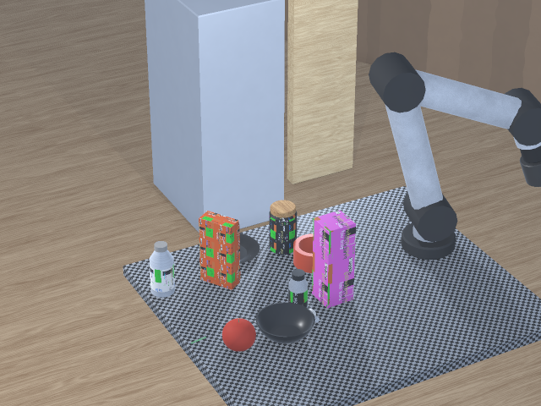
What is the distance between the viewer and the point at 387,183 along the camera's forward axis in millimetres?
5322

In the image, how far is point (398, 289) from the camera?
11.284 ft

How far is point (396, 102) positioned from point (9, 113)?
9.253ft

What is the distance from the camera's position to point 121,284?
4770 mm

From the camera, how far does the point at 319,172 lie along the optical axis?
5346 mm

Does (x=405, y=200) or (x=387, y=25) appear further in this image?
(x=387, y=25)

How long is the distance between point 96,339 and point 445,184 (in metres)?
1.505

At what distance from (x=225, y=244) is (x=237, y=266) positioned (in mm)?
74

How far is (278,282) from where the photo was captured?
136.50 inches

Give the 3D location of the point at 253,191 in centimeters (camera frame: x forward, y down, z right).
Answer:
(500.5, -3.9, -5.9)

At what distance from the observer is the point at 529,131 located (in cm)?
345.6

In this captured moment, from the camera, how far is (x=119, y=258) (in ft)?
16.085

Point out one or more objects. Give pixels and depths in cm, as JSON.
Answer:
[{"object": "bottle", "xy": [161, 271], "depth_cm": 337.4}]

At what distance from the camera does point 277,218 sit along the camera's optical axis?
3.512 metres

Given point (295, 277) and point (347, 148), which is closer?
point (295, 277)

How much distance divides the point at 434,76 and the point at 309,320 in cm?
63.0

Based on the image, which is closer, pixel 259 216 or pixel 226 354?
pixel 226 354

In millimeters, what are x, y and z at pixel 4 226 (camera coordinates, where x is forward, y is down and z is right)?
(5077, 81, -924)
